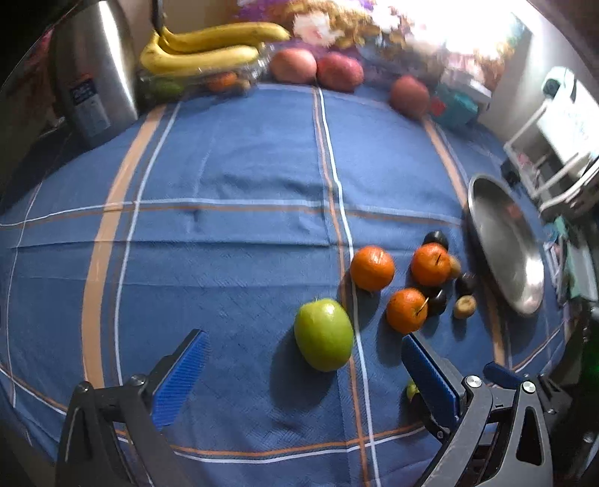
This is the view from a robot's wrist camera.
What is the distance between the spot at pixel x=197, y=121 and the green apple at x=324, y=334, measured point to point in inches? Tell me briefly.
I'd say 10.9 inches.
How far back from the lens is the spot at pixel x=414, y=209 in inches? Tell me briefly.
The depth is 9.2 inches.
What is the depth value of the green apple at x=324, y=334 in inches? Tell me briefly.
5.4 inches from the camera.
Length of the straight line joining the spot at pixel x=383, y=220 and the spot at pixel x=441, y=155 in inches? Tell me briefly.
Around 8.1 inches, point to point.
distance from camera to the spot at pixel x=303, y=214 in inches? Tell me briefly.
Estimated at 8.0 inches.
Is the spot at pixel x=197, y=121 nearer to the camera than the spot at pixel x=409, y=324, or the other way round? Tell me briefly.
the spot at pixel x=409, y=324
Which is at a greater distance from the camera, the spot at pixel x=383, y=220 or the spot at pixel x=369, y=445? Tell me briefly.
Farther: the spot at pixel x=383, y=220
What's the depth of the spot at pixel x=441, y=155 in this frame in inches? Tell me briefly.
Its depth is about 11.5 inches.
